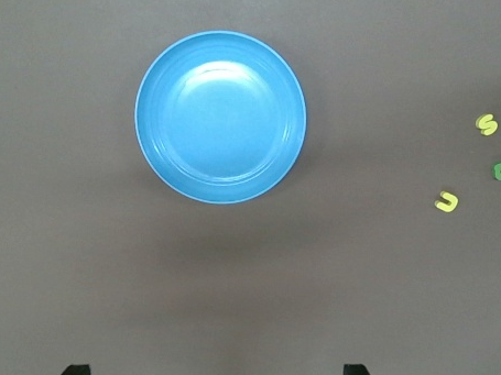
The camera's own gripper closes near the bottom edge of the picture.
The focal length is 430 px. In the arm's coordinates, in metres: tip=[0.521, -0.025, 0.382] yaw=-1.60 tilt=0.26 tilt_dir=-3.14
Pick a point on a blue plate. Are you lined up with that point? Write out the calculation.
Blue plate: at (221, 108)
Going straight down, the gripper lands at: (234, 156)
Error right in the image ≈ -0.014 m
Error up in the image ≈ 0.059 m
Image right, in the arm's axes = (cos(yaw), sin(yaw)) = (cos(-1.60), sin(-1.60)) = (-0.029, -1.000)
Image up, in the arm's axes = (-sin(yaw), cos(yaw)) = (1.000, -0.029)
Move = error right × image right + error up × image up = -0.014 × (-0.029, -1.000) + 0.059 × (1.000, -0.029) = (0.059, 0.012) m
New position = tip + move = (0.521, -0.025) + (0.059, 0.012) = (0.580, -0.013) m
Distance to move = √(0.059² + 0.012²) = 0.060 m
Lined up (within 0.02 m)? 0.060 ≥ 0.02, so no
